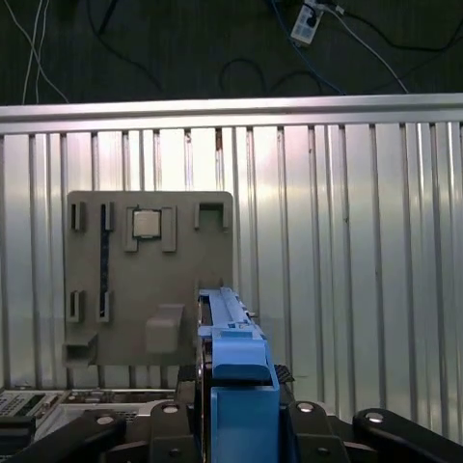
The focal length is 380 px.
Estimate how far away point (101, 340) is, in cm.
47.5
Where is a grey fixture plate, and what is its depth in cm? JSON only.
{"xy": [93, 288], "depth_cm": 47.6}
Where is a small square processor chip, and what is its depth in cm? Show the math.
Pixel: (147, 223)
Endpoints: (146, 209), (146, 238)
Apparent size = 238 − 209 = 29 px
Physical size ≈ 3.6 cm
Distance from the camera = focal length × physical size ÷ apparent size = 380 × 3.6 ÷ 29 = 47.2 cm
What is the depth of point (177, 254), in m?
0.478
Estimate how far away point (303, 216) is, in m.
0.492
